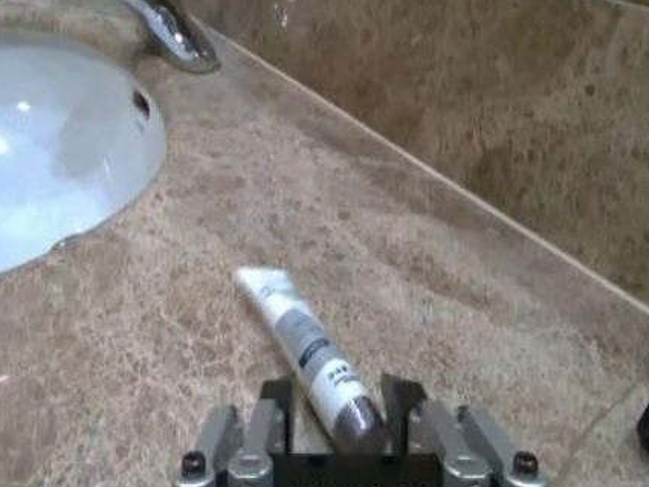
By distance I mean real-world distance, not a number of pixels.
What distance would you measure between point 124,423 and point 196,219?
0.13 metres

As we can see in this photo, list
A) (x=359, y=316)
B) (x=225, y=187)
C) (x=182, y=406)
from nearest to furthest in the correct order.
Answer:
(x=182, y=406) < (x=359, y=316) < (x=225, y=187)

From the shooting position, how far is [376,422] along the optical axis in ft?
0.68

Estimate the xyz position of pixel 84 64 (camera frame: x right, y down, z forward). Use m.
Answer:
(-0.264, -0.147, 0.540)

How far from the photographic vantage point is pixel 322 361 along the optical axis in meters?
0.23

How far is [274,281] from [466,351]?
0.11m

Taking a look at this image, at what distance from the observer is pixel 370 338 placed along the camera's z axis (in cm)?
26.6

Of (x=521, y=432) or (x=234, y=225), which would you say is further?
(x=234, y=225)

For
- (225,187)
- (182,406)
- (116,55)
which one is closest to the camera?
(182,406)

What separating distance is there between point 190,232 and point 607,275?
0.852ft

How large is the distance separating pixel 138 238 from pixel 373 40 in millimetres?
221

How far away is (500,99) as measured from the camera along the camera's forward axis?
0.33 metres

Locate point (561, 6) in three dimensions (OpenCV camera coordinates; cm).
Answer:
(13.8, -10.4, 29.0)

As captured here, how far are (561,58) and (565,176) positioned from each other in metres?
0.05

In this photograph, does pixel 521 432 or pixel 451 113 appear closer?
pixel 521 432

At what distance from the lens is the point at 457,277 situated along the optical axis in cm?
30.5

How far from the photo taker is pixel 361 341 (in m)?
0.26

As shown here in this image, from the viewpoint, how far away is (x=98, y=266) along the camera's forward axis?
28.9 cm

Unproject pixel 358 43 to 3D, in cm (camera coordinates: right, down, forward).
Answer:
(2.9, -12.7, 42.0)

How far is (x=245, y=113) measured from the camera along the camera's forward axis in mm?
445

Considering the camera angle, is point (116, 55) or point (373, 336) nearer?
point (373, 336)

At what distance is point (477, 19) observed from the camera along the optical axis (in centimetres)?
33.2

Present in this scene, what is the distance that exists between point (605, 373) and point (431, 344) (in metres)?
0.09
